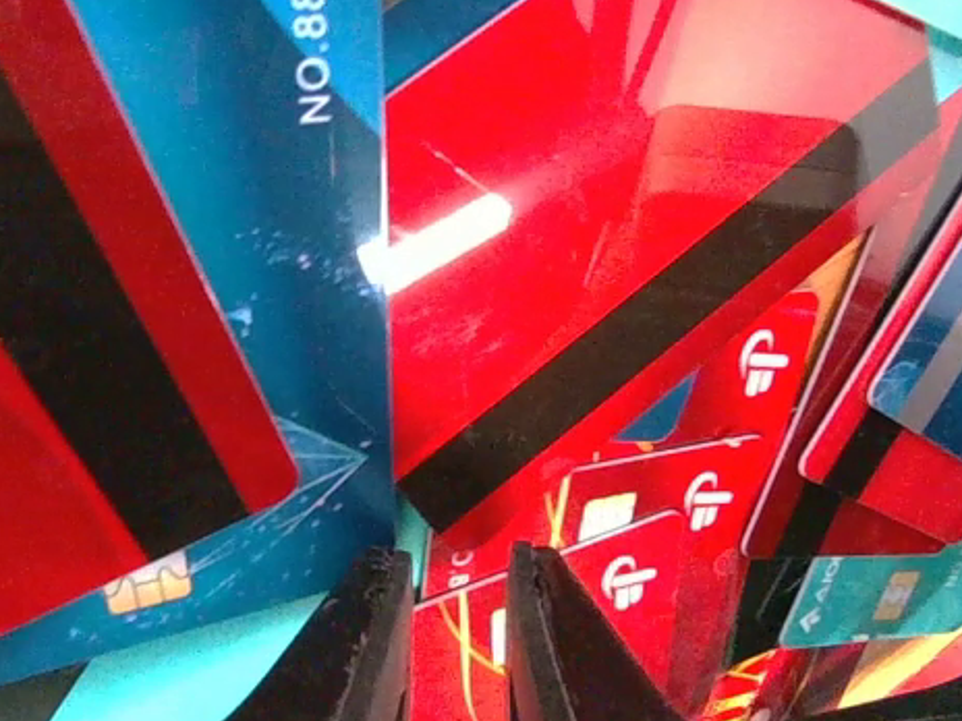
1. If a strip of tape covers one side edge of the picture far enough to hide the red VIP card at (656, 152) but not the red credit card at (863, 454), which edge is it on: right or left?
Left.
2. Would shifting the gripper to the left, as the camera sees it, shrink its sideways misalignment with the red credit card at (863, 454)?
No.
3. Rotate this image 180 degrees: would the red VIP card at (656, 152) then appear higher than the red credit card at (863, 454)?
No.
